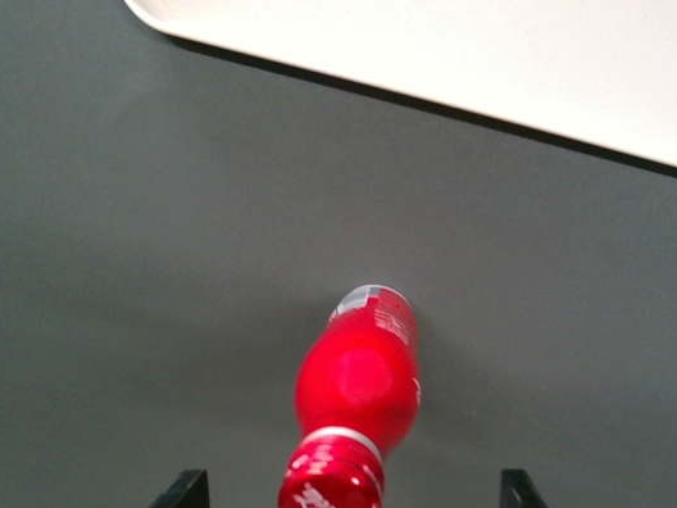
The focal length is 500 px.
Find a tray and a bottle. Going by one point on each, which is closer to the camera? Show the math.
Tray: at (669, 82), depth: about 27.3 cm
Bottle: at (358, 385), depth: about 18.2 cm
Comparison: 18.2 < 27.3
Answer: bottle
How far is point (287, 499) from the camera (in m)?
0.136
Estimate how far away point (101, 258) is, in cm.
30.6
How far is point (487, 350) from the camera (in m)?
0.312
